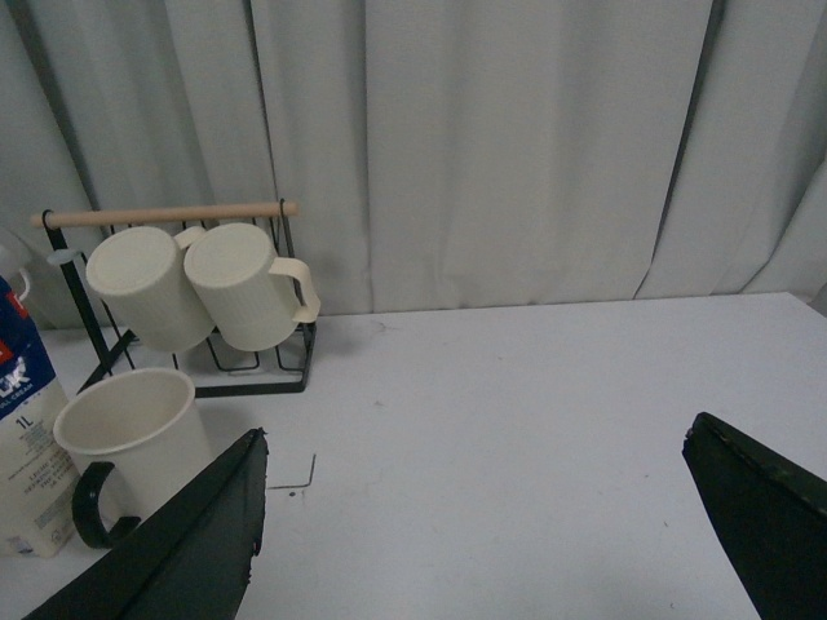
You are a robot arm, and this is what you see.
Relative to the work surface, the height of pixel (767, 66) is 28.1 centimetres.
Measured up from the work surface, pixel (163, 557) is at 27.2 centimetres.
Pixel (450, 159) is 19.8 centimetres above the work surface.
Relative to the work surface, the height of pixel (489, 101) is 25.4 centimetres.
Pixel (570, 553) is 0.0 centimetres above the work surface.
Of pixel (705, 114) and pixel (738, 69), pixel (705, 114) is lower.
